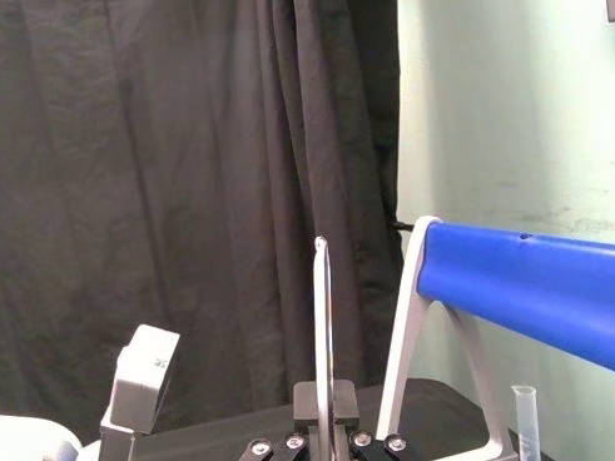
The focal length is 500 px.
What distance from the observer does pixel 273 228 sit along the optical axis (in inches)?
39.91

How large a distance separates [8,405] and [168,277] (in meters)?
0.498

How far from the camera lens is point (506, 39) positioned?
0.896 metres

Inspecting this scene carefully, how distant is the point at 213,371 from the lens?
1.160 m

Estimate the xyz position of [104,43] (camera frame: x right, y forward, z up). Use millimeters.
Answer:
(-459, 1086, 423)

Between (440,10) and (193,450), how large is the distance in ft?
3.259

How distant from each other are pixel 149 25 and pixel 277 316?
0.707 m

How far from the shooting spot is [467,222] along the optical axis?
1108 mm

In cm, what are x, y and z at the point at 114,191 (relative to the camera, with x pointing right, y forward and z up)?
(-44.3, 111.7, 9.1)

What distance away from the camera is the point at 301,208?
0.984 meters

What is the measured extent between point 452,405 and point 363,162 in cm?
42.3

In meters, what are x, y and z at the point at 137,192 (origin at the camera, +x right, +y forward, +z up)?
(-0.391, 1.118, 0.088)

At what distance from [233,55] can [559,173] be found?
0.710 meters

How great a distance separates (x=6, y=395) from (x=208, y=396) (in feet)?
1.579

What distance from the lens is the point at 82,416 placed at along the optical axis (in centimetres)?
116.3

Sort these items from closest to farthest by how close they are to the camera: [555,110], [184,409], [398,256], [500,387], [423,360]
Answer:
1. [555,110]
2. [398,256]
3. [500,387]
4. [184,409]
5. [423,360]

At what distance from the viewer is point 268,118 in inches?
39.19

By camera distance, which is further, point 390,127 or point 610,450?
point 390,127

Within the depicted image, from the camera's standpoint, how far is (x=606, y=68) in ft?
2.319

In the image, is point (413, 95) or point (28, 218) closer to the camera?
point (28, 218)

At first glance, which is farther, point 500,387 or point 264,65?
point 500,387

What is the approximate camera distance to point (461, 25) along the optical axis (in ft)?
3.335

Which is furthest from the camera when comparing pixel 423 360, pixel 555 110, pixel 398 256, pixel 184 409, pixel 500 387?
pixel 423 360
